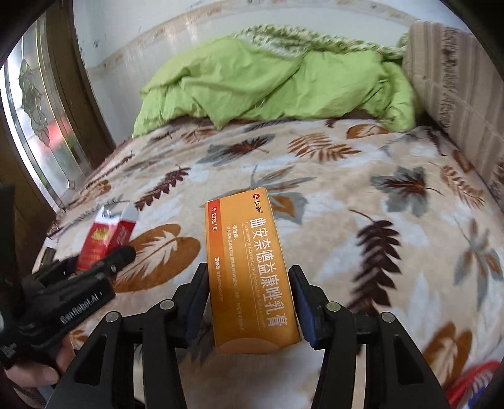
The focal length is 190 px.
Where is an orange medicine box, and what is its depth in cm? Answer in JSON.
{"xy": [251, 297], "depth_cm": 9.4}
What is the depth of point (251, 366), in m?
0.129
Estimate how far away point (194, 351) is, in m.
0.143
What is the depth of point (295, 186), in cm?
29.0
